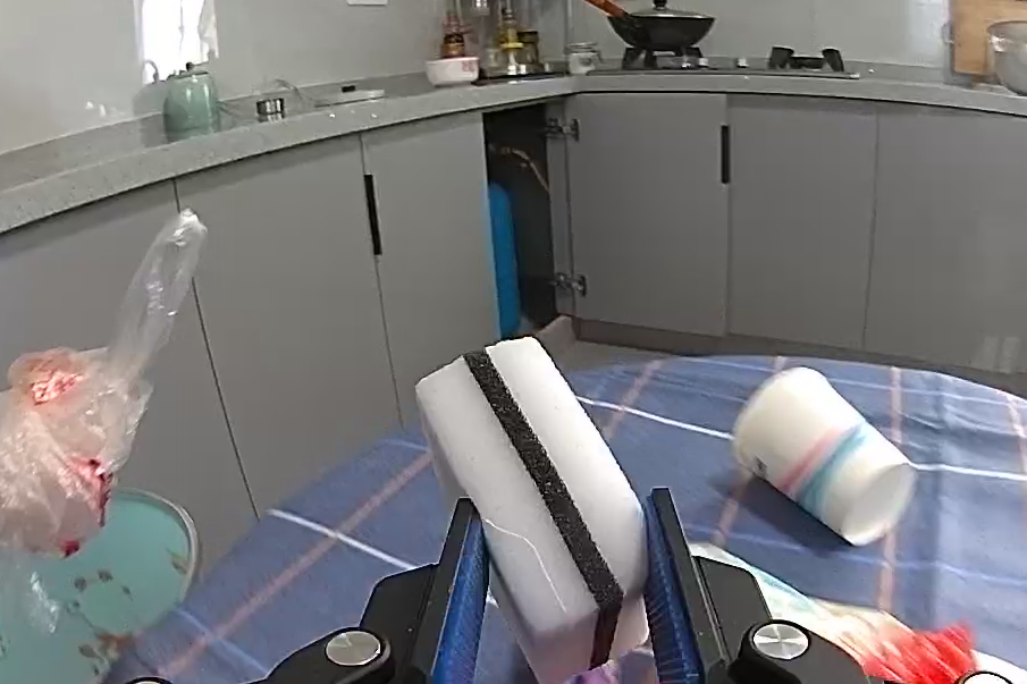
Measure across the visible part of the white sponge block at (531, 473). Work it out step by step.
Actual size ≈ 6.3 cm
Opposite edges: (474, 352), (619, 657)
Size in the image = sqrt((619 - 474)^2 + (657 - 352)^2) = 338 px
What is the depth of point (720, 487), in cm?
38.8
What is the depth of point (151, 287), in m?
0.198
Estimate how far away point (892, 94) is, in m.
1.442
